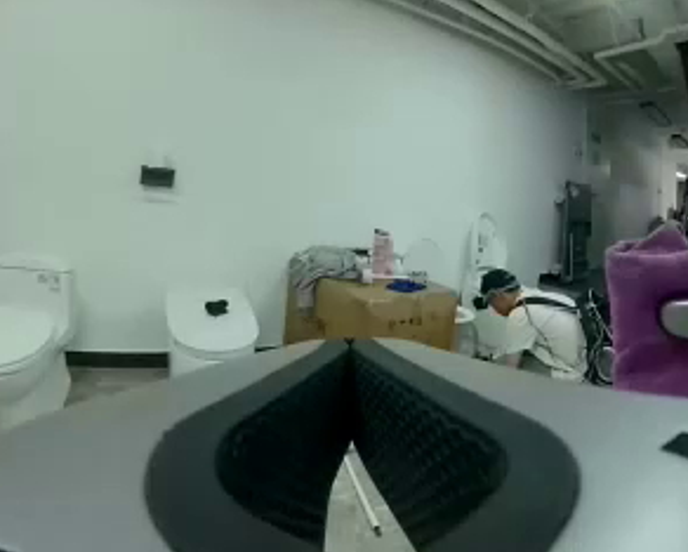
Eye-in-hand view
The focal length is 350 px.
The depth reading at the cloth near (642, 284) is 21 cm.
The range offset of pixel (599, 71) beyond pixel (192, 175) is 109 cm.
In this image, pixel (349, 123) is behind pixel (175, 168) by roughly 45 cm.
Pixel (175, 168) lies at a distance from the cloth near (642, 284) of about 188 cm.
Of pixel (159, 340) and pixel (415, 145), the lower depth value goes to pixel (159, 340).
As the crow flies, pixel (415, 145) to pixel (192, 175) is 155 cm.
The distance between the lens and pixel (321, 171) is 211 cm.
